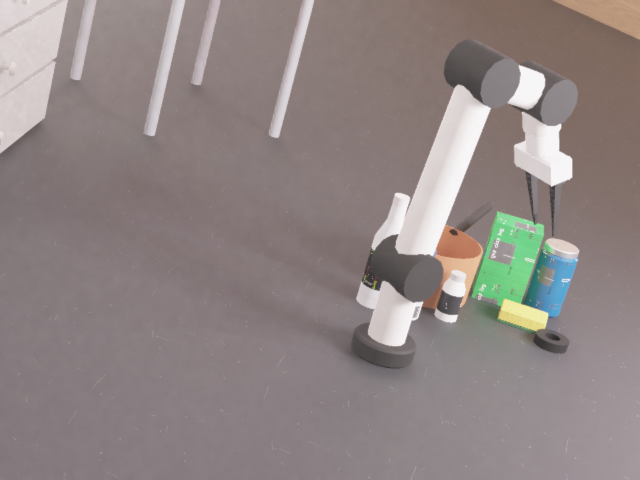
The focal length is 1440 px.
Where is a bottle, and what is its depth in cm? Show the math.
Location: (451, 297)
Opposite edges: (443, 320), (459, 271)
Size in pixels = √((459 - 443)² + (320 - 271)²) = 52 px
Physical size ≈ 10.5 cm
Distance = focal length × physical size / size in pixels = 1440 × 10.5 / 52 = 290.8 cm
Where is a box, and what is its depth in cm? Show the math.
Location: (507, 260)
Opposite edges: (494, 303), (521, 219)
Size in pixels = √((521 - 494)² + (303 - 219)²) = 88 px
Physical size ≈ 18.5 cm
Distance = focal length × physical size / size in pixels = 1440 × 18.5 / 88 = 302.7 cm
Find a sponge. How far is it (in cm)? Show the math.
Location: (522, 316)
Opposite edges: (500, 309), (545, 325)
Size in pixels = √((545 - 500)² + (325 - 309)²) = 48 px
Physical size ≈ 9.6 cm
Distance = focal length × physical size / size in pixels = 1440 × 9.6 / 48 = 288.0 cm
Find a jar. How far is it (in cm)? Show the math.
Location: (552, 276)
Opposite edges: (540, 310), (564, 241)
Size in pixels = √((564 - 540)² + (310 - 241)²) = 73 px
Physical size ≈ 15.2 cm
Distance = focal length × physical size / size in pixels = 1440 × 15.2 / 73 = 299.8 cm
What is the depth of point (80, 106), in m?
3.532
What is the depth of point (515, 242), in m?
2.970
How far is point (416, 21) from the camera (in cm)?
553.6
